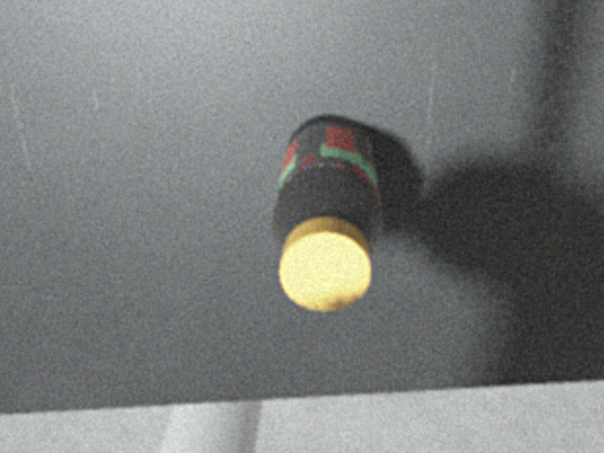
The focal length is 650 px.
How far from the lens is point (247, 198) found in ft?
1.114

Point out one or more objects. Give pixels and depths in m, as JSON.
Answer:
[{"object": "bottle", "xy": [327, 213], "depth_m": 0.228}]

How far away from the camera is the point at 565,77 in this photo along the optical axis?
303 mm

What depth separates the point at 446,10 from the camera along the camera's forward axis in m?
0.295

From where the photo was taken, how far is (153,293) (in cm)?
36.7

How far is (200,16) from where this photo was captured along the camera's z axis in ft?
0.994

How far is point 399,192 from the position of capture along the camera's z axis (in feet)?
1.093

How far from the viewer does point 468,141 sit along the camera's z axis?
1.049 feet
